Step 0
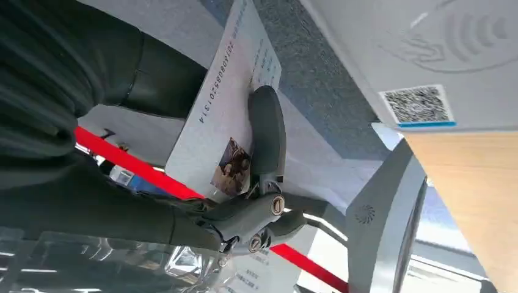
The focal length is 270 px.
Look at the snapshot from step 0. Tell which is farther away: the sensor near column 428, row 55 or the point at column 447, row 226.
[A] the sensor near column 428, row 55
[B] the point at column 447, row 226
B
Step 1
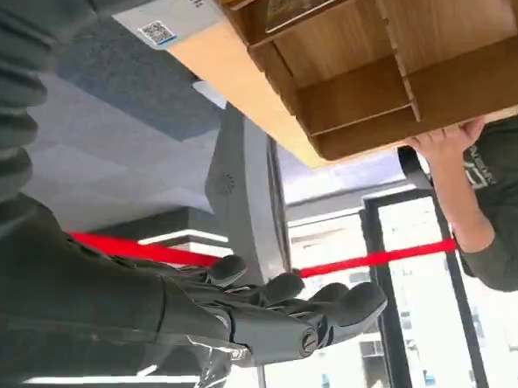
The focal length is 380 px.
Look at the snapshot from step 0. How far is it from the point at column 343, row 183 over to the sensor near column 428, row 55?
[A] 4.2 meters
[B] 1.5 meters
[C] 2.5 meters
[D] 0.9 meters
C
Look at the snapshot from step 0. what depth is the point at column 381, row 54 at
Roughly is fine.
0.1 meters
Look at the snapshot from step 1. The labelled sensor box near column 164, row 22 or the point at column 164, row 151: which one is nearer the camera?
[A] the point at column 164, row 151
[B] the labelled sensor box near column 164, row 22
B
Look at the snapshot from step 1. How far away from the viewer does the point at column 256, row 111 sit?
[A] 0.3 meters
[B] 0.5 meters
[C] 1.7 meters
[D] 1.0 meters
B
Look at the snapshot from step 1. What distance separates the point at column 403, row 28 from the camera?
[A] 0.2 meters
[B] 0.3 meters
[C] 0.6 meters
B
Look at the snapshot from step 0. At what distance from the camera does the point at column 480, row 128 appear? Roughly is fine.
0.1 meters
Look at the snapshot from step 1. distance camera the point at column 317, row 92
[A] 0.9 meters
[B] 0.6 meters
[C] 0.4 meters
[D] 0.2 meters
C
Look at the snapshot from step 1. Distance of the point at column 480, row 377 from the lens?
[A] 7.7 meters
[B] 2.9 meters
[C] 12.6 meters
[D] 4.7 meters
B
